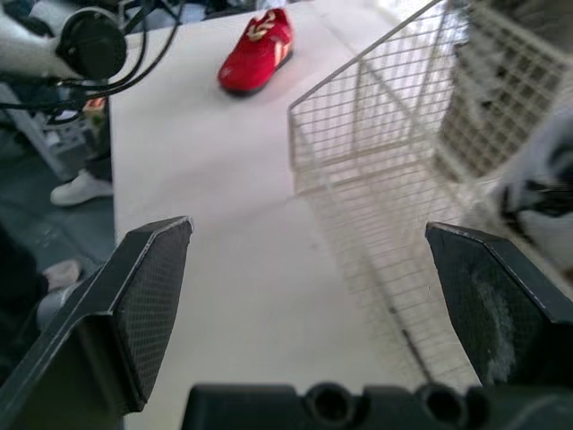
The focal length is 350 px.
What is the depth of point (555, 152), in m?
0.150
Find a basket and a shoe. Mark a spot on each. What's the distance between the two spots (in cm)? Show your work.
Basket: at (379, 154), depth ≈ 41.5 cm
Shoe: at (263, 48), depth ≈ 50.1 cm
Offset in the image plane ≈ 21.8 cm
Depth offset = 50.1 − 41.5 = 8.6 cm
Distance = √(offset in the image plane² + depth offset²) = √(21.8² + 8.6²) = 23.4 cm
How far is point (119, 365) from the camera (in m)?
0.063
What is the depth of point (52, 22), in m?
0.311
